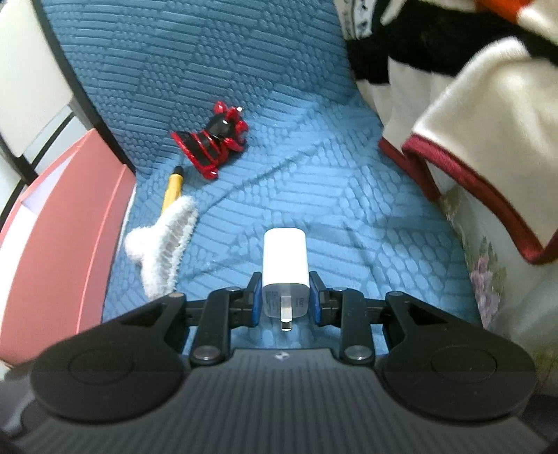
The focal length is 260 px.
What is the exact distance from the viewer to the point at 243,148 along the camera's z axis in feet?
1.068

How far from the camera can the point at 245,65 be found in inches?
11.24

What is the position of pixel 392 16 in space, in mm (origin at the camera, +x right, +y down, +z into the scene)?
(94, -173, 156)

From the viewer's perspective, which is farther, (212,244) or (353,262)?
(212,244)

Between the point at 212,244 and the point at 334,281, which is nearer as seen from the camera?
the point at 334,281

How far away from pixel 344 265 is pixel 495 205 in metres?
0.116

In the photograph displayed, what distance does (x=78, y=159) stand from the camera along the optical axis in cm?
25.6

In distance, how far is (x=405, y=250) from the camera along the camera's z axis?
0.588 ft

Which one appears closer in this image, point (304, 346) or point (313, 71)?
point (304, 346)

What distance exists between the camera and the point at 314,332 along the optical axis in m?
0.165

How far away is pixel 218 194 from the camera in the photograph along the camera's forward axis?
287mm

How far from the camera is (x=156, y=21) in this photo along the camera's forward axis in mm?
221

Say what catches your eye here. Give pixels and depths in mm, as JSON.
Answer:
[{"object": "white charger plug", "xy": [285, 264], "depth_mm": 130}, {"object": "clip", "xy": [162, 241], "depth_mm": 221}, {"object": "holder", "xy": [213, 141], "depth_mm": 285}, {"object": "clothes", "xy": [471, 122], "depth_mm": 106}, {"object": "pen", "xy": [172, 189], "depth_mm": 297}, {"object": "box", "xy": [66, 231], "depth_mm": 215}]

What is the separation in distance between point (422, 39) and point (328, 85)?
7.41 inches

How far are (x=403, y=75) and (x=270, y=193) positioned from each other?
169 millimetres

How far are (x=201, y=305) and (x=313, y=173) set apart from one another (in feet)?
0.646

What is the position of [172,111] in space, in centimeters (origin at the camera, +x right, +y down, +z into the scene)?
(-15.4, -14.9, 31.7)

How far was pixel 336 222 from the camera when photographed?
0.213m
